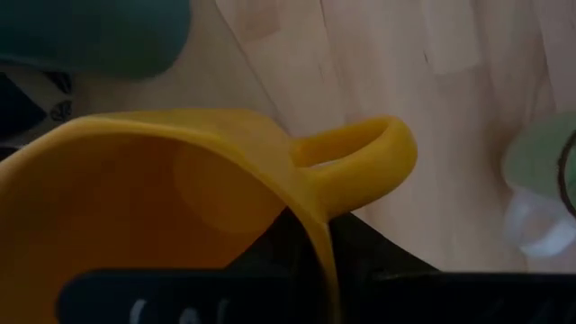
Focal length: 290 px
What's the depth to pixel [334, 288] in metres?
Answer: approximately 0.075 m
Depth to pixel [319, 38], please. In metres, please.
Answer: approximately 0.303 m
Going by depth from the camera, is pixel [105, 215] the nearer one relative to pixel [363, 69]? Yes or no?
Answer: yes
